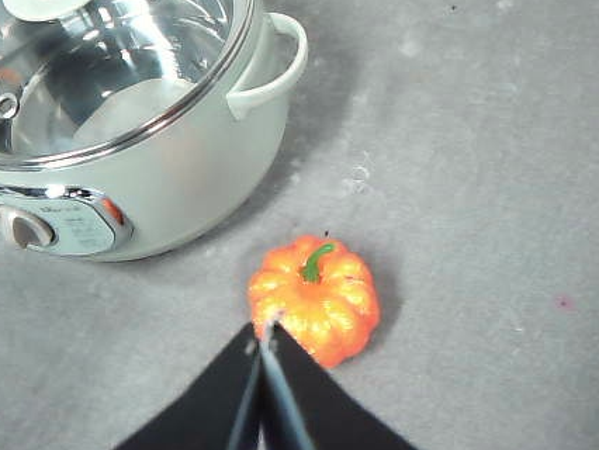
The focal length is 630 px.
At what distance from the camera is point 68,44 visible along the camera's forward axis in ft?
1.657

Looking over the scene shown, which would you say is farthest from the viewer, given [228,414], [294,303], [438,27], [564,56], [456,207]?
[438,27]

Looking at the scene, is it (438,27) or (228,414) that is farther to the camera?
(438,27)

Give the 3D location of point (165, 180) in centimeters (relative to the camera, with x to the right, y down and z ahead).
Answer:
(-8.2, -2.7, 38.4)

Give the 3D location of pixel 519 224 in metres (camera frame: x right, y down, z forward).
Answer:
(0.148, -0.001, 0.440)

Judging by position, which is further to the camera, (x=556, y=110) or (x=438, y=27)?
(x=438, y=27)

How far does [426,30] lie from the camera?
539 millimetres

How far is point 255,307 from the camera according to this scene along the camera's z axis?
1.280ft

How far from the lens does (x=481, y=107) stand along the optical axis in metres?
0.492

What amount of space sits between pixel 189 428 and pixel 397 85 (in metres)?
0.462

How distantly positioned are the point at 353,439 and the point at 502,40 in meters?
0.496

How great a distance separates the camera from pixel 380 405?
0.394 m

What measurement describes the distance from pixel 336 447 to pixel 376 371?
0.331 m

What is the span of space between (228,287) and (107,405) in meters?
0.112

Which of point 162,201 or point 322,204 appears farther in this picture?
point 322,204

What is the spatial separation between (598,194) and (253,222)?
23.8cm

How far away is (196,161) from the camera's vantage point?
0.389 metres

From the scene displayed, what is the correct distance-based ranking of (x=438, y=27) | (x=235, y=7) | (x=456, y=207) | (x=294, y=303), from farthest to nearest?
(x=438, y=27)
(x=456, y=207)
(x=235, y=7)
(x=294, y=303)

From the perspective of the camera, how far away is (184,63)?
52.2 centimetres

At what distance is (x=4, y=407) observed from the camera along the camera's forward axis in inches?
16.73

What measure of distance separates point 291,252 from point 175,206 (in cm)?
8.1

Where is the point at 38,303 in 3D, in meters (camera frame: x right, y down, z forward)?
(-0.193, 0.058, 0.462)

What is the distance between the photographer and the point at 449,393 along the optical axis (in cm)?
39.2
